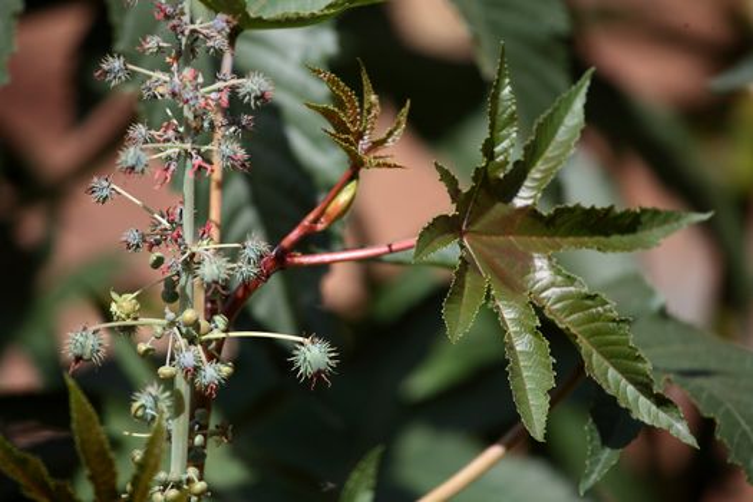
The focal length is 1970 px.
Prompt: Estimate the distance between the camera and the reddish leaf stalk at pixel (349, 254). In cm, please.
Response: From the look of it, the reddish leaf stalk at pixel (349, 254) is 61.0 cm from the camera.

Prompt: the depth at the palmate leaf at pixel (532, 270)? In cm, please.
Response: The distance from the camera to the palmate leaf at pixel (532, 270) is 62.0 cm.

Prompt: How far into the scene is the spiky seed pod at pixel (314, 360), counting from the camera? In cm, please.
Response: The spiky seed pod at pixel (314, 360) is at a depth of 57.1 cm.

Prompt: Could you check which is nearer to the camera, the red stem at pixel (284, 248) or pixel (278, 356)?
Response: The red stem at pixel (284, 248) and pixel (278, 356) differ in depth, and the closer of them is the red stem at pixel (284, 248).

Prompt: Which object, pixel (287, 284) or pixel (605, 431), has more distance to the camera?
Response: Of pixel (287, 284) and pixel (605, 431), the one sitting further away is pixel (287, 284).

